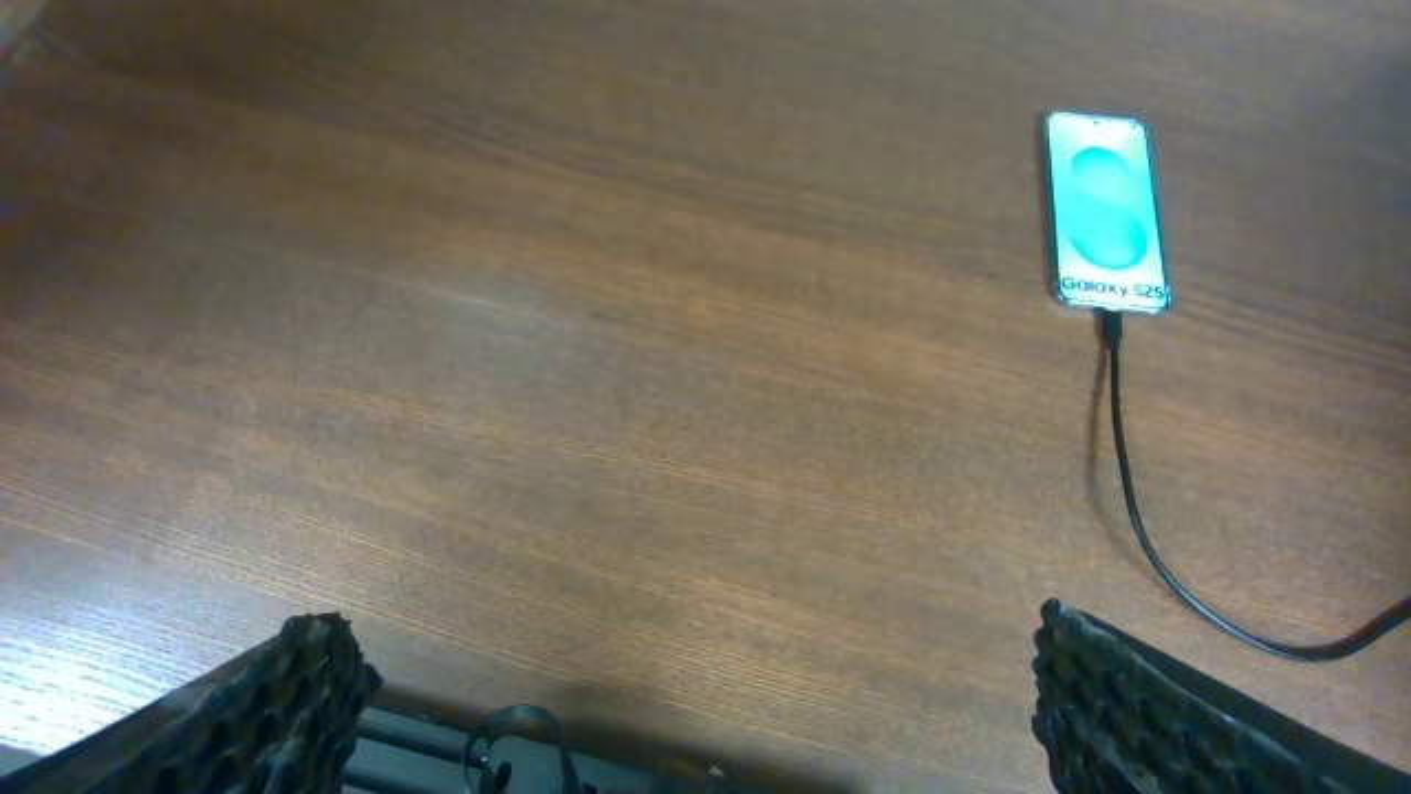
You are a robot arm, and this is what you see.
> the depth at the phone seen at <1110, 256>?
45.5 cm.
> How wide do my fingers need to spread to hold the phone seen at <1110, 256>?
6.9 cm.
